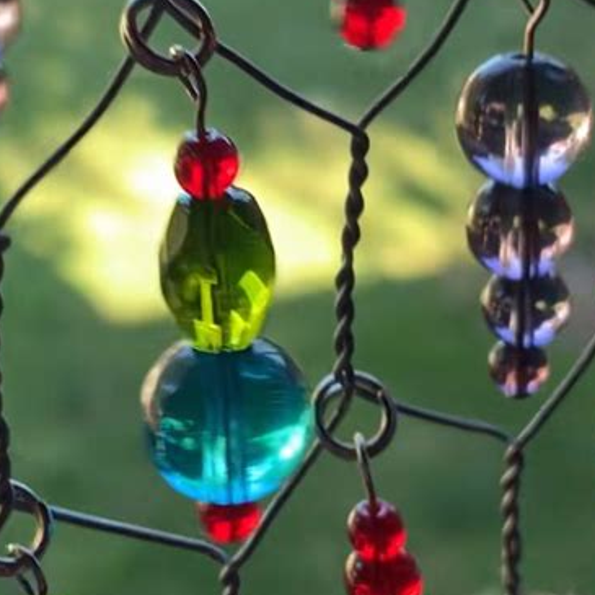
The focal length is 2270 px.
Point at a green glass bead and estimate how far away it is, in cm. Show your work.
Position in the image: (217, 269)
Edges: (215, 201), (220, 349)
Size in the image = √((220 - 215)² + (349 - 201)²) = 148 px
Physical size ≈ 1.1 cm
Distance from the camera = focal length × physical size / size in the image = 2270 × 1.1 / 148 = 16.9 cm
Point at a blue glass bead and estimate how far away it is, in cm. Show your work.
Position in the image: (227, 421)
Edges: (144, 414), (312, 427)
Size in the image = √((312 - 144)² + (427 - 414)²) = 169 px
Physical size ≈ 1.3 cm
Distance from the camera = focal length × physical size / size in the image = 2270 × 1.3 / 169 = 17.5 cm
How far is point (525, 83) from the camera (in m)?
0.18
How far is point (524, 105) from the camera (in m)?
0.18
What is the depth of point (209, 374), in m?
0.17
